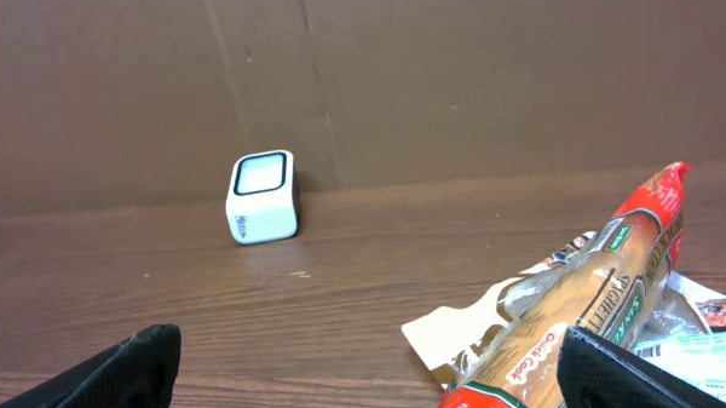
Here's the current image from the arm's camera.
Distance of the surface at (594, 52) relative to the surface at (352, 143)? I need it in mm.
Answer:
364 millimetres
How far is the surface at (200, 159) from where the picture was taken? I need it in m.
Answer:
0.693 metres
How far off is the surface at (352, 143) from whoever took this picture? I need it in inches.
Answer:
25.0 inches
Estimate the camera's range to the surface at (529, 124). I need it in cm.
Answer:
57.6 centimetres
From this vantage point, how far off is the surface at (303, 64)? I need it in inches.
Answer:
23.3 inches
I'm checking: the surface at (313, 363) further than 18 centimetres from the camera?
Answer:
yes
